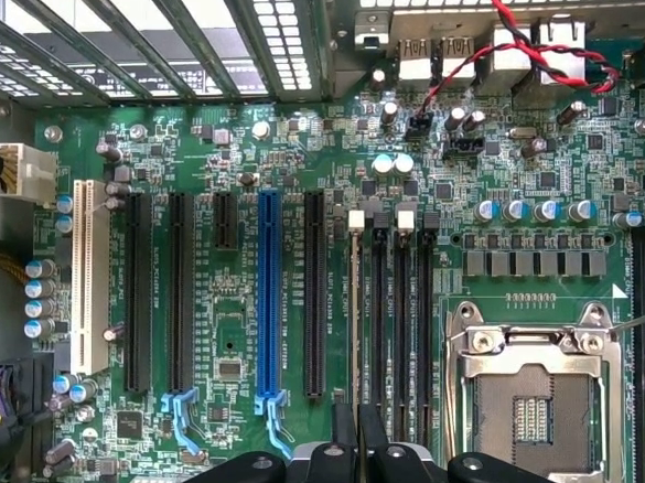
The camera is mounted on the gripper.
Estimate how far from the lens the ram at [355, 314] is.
190 mm.
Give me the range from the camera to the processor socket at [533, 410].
189 mm.
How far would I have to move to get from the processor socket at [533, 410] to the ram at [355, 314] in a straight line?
90 mm.
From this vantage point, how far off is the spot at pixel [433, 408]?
192 mm.
